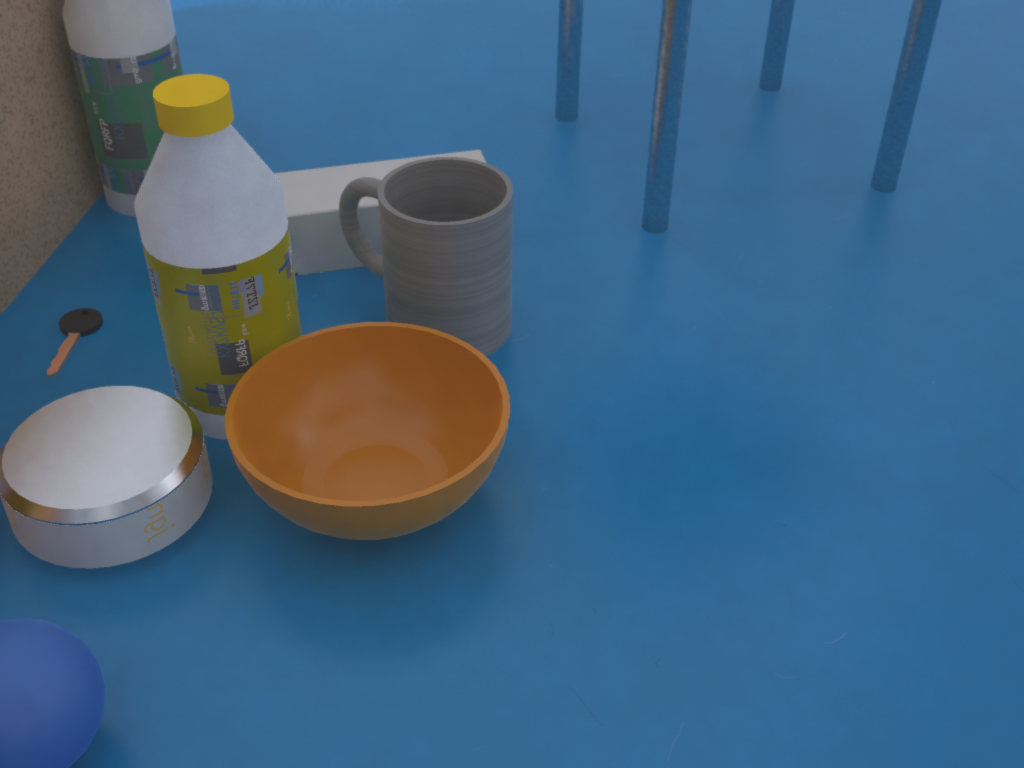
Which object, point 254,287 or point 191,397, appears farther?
point 191,397

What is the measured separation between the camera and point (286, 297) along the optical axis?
52.4 cm

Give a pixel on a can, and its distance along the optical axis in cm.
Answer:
(105, 477), 48.1 cm

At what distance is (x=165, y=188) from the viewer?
18.90 inches

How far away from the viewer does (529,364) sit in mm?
597

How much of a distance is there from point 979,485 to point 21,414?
17.60 inches

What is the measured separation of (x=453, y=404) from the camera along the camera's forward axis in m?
0.54

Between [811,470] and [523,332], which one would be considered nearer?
[811,470]

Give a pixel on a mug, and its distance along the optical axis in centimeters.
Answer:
(441, 256), 55.6 centimeters

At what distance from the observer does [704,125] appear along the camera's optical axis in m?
0.80

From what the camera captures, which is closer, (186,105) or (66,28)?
(186,105)

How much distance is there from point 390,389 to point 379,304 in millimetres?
96

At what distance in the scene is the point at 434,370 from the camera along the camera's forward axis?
54.6 cm

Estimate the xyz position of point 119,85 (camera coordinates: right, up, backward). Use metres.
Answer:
(-0.216, 0.164, -0.650)

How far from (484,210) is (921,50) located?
27.7 cm

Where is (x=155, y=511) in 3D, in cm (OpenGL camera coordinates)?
(-14.4, -5.2, -47.8)

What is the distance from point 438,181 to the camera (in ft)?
1.97

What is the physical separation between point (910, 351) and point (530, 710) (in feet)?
0.97

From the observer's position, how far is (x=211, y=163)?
477 mm
